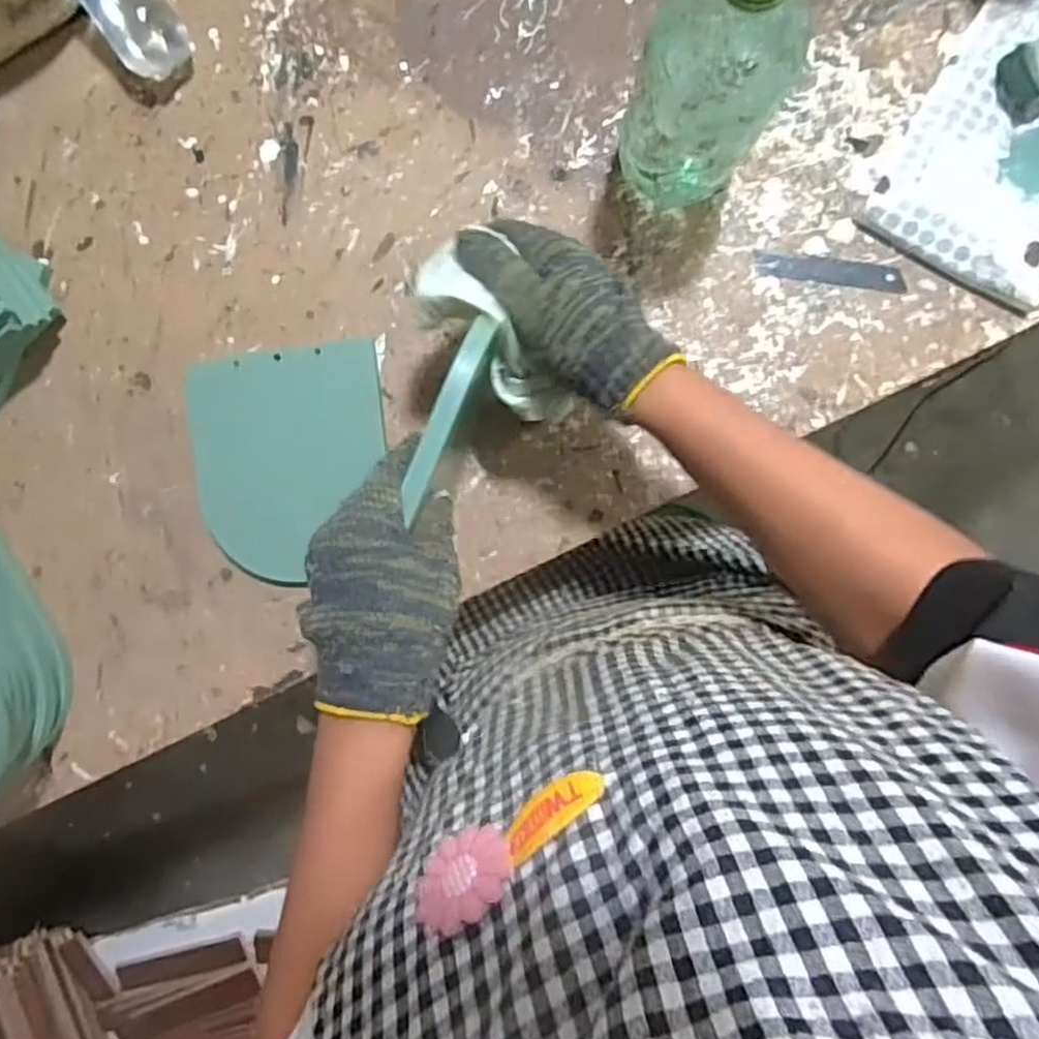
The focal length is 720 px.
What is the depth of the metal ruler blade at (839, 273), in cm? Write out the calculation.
Endpoints: (754, 261), (905, 281)
Real size ≈ 10.4 cm
Size in the image = √((905 − 754)² + (281 − 261)²) = 152 px
Depth = focal length × real size / size in the image = 720 × 10.4 / 152 = 49.3 cm
